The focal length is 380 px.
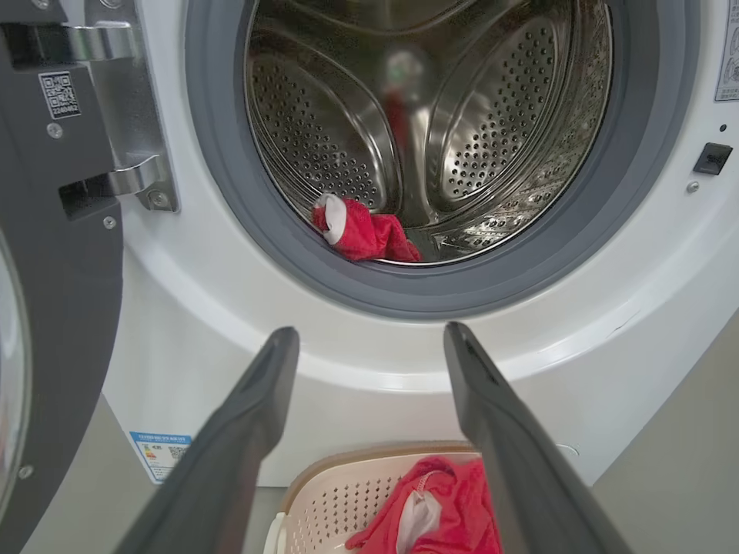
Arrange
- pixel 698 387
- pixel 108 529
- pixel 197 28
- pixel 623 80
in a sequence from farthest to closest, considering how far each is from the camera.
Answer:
pixel 698 387 → pixel 108 529 → pixel 623 80 → pixel 197 28

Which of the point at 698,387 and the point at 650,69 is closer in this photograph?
the point at 650,69

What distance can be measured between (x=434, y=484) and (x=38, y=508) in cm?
29.7

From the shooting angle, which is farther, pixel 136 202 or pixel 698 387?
pixel 698 387

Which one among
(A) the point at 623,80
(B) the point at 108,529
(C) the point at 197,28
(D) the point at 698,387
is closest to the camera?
(C) the point at 197,28

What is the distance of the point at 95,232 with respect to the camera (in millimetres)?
207

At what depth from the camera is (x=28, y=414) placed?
193 millimetres

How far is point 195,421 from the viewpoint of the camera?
36.5cm

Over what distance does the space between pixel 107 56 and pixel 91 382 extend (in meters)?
0.187

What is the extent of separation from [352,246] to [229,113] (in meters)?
0.150

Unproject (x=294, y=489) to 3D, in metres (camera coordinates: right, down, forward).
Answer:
(-0.069, 0.195, 0.351)

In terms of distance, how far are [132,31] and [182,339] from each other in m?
0.213

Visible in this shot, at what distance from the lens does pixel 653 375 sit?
1.171 ft

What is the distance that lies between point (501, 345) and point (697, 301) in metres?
0.167

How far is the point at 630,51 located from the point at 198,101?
0.946 ft

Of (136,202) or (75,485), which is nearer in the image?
(136,202)

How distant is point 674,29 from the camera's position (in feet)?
0.685

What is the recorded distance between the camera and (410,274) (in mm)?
347

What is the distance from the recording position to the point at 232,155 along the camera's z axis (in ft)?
0.797

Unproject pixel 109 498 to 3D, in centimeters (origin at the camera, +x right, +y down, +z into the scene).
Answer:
(-30.1, 25.7, 43.9)

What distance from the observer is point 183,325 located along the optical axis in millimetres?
297

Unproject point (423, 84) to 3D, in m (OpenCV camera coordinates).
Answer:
(0.074, -0.270, 0.520)

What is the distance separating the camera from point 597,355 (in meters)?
0.341
